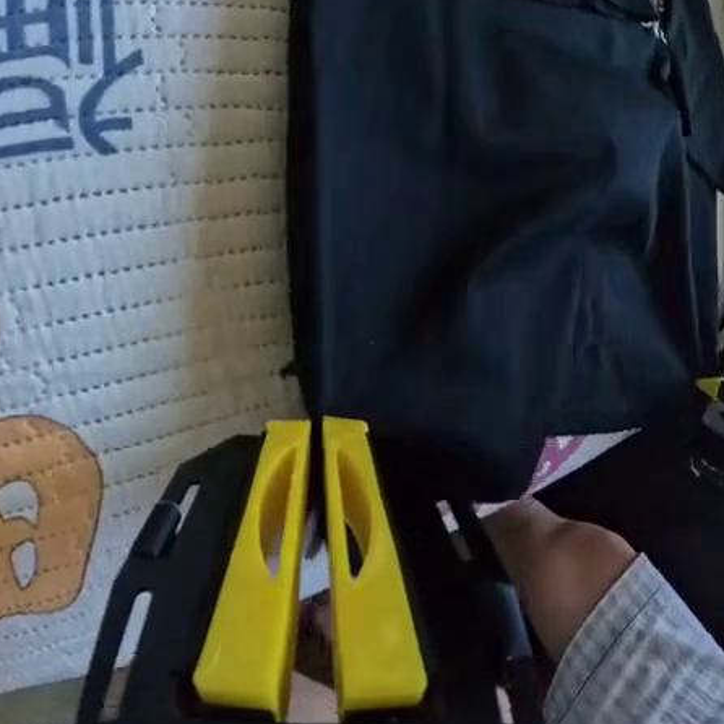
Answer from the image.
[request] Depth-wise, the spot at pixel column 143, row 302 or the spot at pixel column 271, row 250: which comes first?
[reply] spot at pixel column 143, row 302
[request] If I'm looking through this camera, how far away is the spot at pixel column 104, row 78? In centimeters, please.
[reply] 15.4
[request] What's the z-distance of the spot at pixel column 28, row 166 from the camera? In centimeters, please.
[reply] 14.7
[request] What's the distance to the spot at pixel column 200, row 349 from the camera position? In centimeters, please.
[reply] 21.5
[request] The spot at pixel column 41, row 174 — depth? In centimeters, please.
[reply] 15.1
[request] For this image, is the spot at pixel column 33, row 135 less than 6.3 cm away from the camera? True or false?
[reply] False.
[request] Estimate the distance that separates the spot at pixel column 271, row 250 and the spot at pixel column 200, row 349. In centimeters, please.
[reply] 6.1
